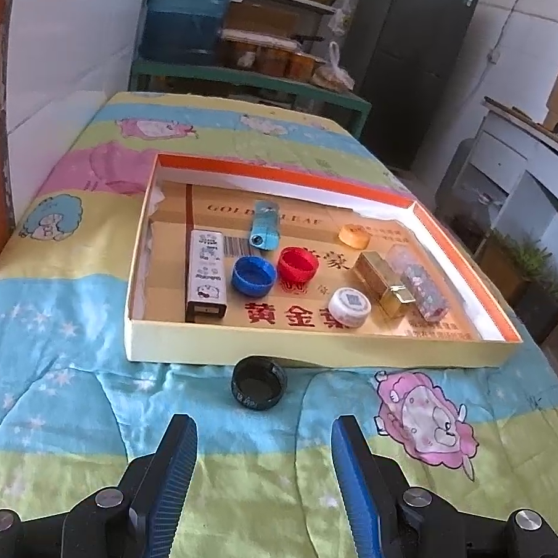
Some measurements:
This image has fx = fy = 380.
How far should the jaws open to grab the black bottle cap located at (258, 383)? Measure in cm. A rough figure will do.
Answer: Approx. 3 cm
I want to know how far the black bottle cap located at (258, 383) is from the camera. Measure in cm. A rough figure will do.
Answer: Approx. 20 cm
